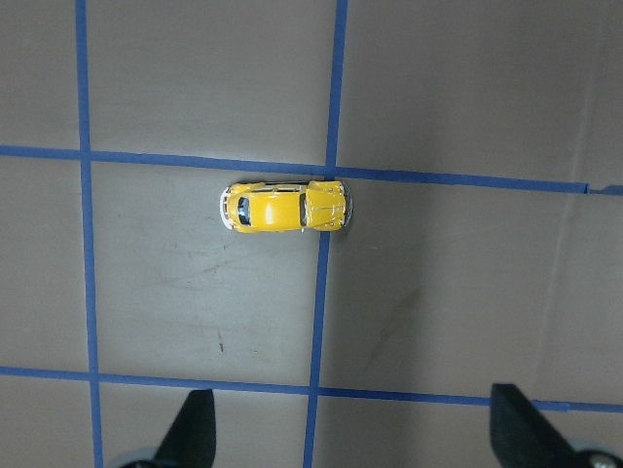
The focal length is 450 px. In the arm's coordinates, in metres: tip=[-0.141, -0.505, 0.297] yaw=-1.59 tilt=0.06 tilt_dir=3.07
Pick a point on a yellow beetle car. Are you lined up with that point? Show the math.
Yellow beetle car: at (258, 207)
Going straight down, the gripper lands at: (329, 241)
Offset right in the image ≈ -0.065 m
Offset up in the image ≈ 0.042 m
Image right, in the arm's axes = (cos(yaw), sin(yaw)) = (cos(-1.59), sin(-1.59)) = (-0.019, -1.000)
Image up, in the arm's axes = (-sin(yaw), cos(yaw)) = (1.000, -0.019)
Move = offset right × image right + offset up × image up = -0.065 × (-0.019, -1.000) + 0.042 × (1.000, -0.019) = (0.043, 0.064) m
Goal = tip + move = (-0.141, -0.505) + (0.043, 0.064) = (-0.098, -0.441) m
Distance to move = √(0.043² + 0.064²) = 0.077 m
Lined up (within 0.02 m)? 0.077 ≥ 0.02, so no
